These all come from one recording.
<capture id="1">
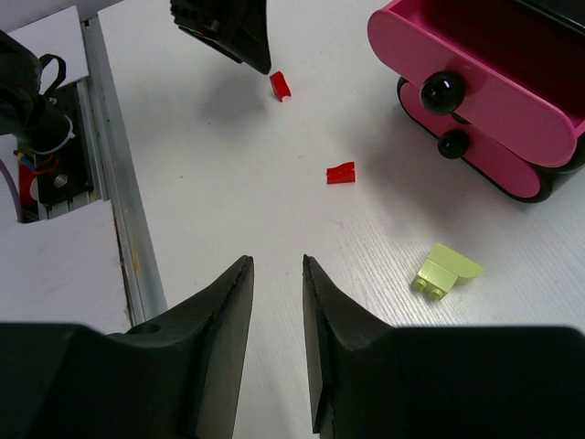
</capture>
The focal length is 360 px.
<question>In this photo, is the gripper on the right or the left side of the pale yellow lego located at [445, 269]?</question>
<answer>left</answer>
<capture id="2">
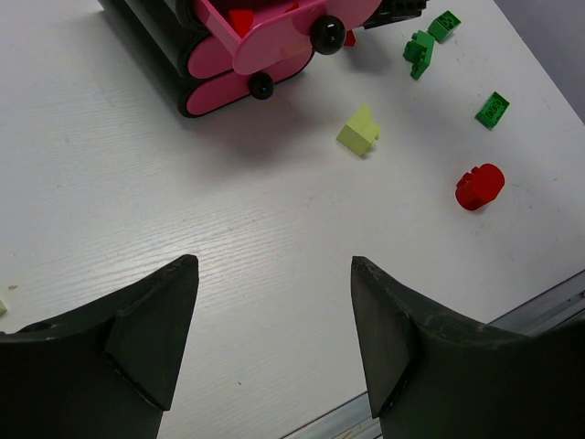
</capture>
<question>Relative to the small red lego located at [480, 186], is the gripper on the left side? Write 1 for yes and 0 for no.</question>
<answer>1</answer>
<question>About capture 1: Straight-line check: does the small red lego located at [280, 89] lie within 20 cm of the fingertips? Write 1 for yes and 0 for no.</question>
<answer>0</answer>
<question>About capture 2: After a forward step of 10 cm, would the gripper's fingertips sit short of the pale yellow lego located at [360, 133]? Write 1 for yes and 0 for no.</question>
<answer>1</answer>
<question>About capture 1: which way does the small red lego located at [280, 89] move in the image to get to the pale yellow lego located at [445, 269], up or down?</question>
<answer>down</answer>
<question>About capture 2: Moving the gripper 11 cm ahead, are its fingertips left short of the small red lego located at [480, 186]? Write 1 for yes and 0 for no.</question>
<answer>1</answer>
